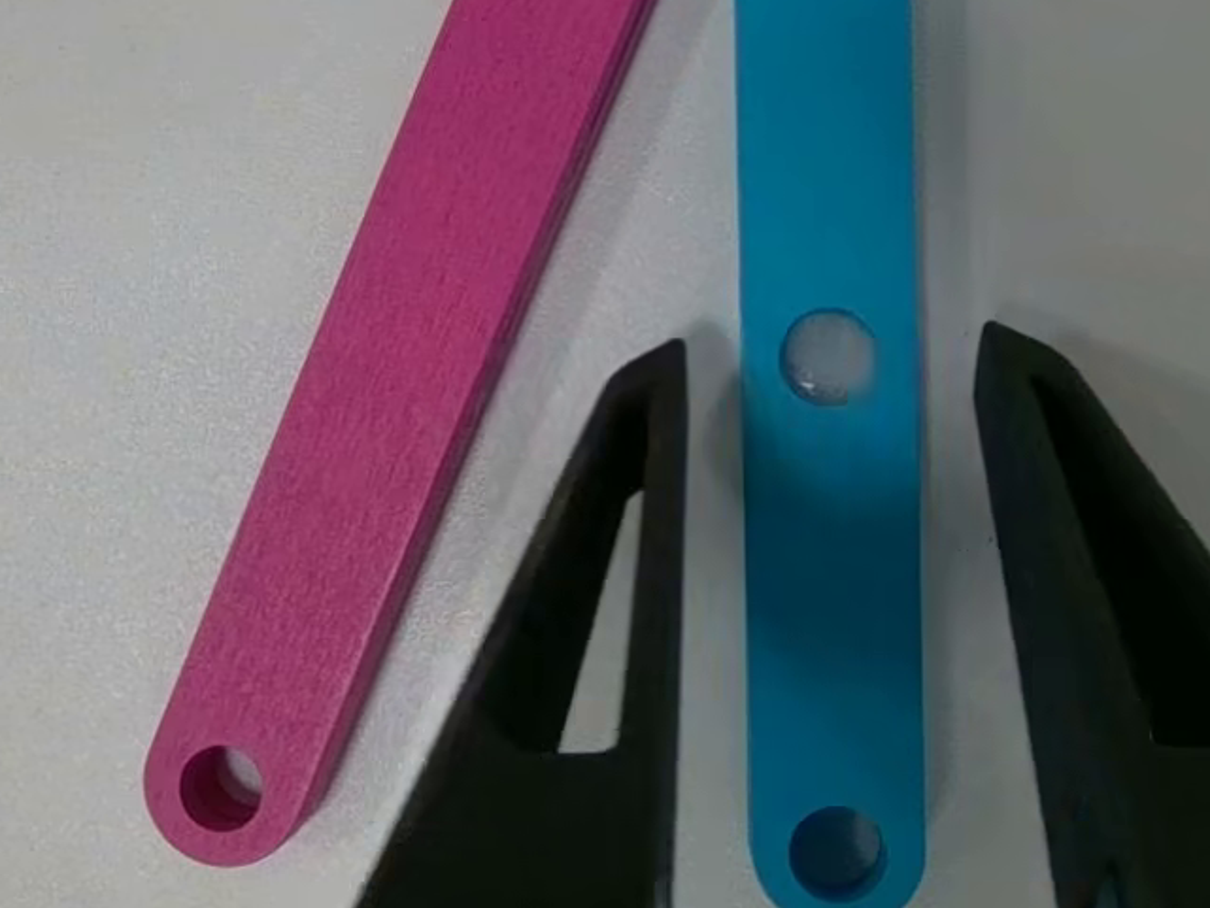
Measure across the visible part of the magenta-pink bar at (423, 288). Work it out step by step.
Real size ≈ 1.9 cm
Edge pixels: (348, 257), (515, 326)
Size in pixels = √((515 - 348)² + (326 - 257)²) = 181 px
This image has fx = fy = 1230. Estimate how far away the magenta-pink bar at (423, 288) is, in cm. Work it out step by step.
Distance = focal length × real size / size in pixels = 1230 × 1.9 / 181 = 12.9 cm
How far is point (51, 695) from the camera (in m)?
0.137
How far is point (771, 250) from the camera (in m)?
0.125
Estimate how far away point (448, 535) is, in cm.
13.4
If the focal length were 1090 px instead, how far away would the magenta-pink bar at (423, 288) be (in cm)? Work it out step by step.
Distance = focal length × real size / size in pixels = 1090 × 1.9 / 181 = 11.4 cm
